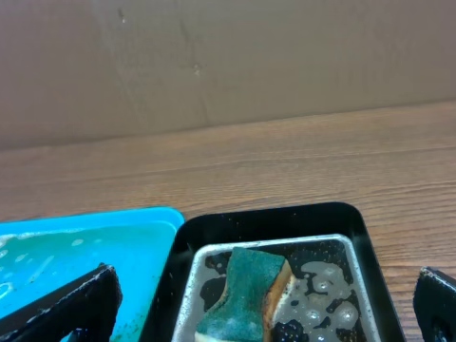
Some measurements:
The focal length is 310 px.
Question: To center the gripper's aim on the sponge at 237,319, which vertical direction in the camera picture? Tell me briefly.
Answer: That's a move down.

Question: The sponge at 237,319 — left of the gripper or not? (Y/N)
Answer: Y

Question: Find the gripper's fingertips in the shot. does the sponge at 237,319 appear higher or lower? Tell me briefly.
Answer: In the shot, the sponge at 237,319 appears lower than the gripper's fingertips.

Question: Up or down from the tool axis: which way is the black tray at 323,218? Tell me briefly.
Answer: Move down.

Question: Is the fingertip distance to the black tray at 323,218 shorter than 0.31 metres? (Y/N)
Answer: Y

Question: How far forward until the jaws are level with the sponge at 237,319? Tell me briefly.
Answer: Roughly 0.092 metres.

